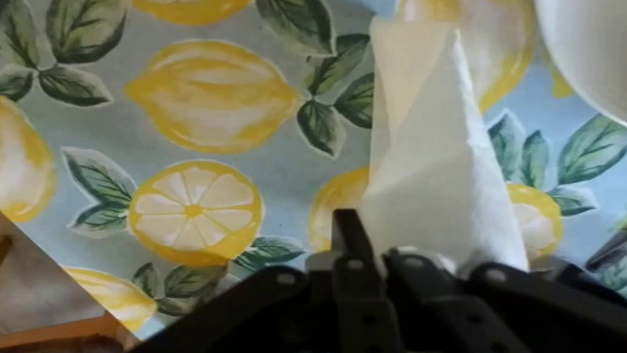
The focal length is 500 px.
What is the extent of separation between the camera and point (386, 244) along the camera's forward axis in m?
0.149

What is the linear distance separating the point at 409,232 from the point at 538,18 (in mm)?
152

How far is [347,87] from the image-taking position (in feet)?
0.861

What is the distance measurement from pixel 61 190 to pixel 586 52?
0.936 feet

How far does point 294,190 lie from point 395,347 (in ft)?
0.673

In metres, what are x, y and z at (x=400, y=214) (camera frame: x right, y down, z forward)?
(0.026, 0.012, 0.156)

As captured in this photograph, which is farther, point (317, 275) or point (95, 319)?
point (95, 319)

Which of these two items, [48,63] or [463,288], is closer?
[463,288]

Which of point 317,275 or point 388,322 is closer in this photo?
point 388,322

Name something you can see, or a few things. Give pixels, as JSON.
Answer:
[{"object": "napkin", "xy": [437, 186]}]

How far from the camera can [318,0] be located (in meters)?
0.238

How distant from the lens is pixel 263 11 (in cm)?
23.8

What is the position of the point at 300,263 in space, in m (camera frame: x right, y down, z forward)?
(-0.008, 0.056, 0.322)

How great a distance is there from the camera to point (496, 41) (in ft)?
0.837

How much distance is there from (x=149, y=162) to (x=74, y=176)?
4.5cm

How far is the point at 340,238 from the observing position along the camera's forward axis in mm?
151

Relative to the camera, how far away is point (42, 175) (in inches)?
10.78

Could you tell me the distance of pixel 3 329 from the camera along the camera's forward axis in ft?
4.250
